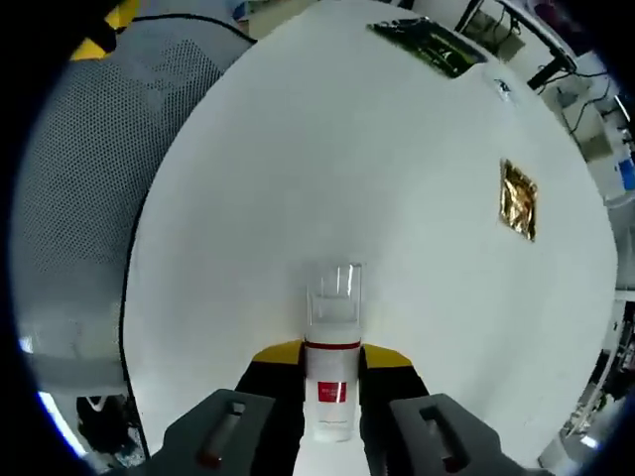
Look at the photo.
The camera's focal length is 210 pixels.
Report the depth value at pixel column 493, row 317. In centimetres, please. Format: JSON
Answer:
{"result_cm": 13.0}
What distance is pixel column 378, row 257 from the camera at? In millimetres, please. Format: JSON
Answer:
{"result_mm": 127}
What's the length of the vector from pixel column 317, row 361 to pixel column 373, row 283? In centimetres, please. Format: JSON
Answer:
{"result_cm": 5.8}
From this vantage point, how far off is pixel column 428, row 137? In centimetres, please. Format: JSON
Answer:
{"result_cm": 13.0}
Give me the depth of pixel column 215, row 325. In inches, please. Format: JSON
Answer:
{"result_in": 4.8}
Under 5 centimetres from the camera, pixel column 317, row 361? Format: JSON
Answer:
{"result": false}
